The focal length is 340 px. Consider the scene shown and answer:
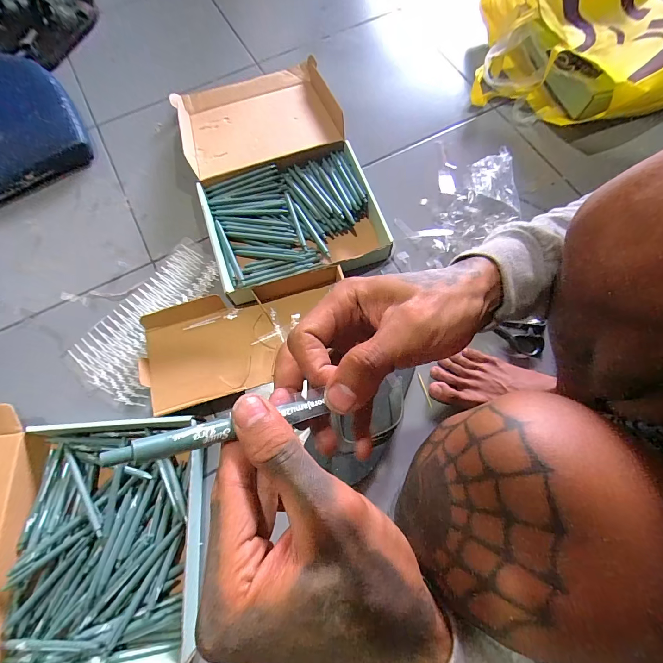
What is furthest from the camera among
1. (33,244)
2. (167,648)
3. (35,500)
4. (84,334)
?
(33,244)

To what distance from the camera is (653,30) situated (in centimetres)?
64.9

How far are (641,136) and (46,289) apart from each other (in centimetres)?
119.9

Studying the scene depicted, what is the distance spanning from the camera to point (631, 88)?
59.2 centimetres

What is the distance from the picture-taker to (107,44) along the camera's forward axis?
88.8 cm

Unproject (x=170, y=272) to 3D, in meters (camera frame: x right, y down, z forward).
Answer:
(-0.300, -0.110, 0.630)

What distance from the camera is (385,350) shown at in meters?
0.169

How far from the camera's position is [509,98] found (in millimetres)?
700

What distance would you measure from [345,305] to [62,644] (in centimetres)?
58.0

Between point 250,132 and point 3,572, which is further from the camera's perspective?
point 250,132

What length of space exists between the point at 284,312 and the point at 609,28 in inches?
33.48

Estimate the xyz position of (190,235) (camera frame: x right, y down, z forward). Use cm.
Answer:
(-27.5, -18.7, 65.7)

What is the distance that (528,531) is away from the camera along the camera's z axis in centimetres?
12.5

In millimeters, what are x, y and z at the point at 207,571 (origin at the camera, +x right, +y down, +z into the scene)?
(-48, 93, 131)

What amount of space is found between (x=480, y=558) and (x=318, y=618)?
0.066 meters

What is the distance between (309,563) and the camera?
0.423 feet

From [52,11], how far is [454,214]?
1022 mm

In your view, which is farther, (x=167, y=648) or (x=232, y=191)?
(x=232, y=191)

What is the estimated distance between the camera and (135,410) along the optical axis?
549mm

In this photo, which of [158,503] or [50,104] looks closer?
[158,503]

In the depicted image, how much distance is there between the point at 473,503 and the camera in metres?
0.140

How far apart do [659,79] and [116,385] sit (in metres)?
1.074

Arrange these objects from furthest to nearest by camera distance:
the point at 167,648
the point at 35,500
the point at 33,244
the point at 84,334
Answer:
the point at 33,244 → the point at 84,334 → the point at 35,500 → the point at 167,648
